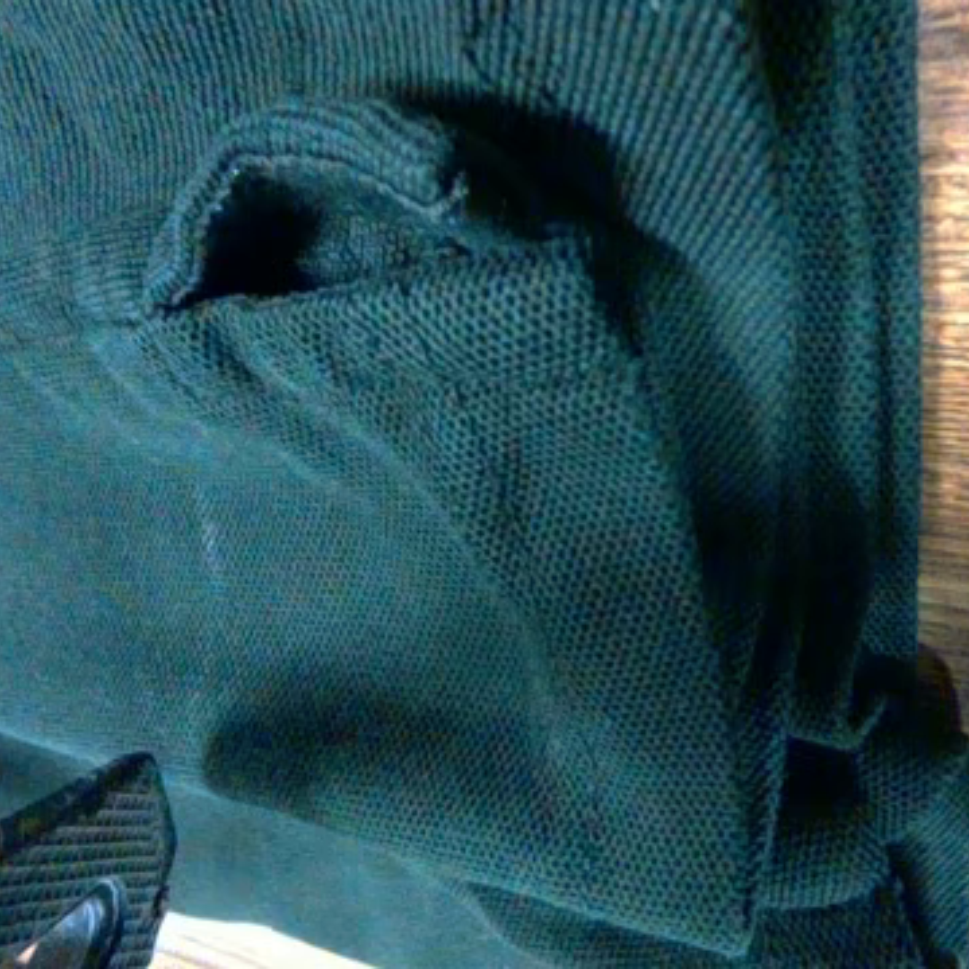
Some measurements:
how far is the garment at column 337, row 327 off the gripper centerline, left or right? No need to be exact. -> I'd say 2cm to the left.
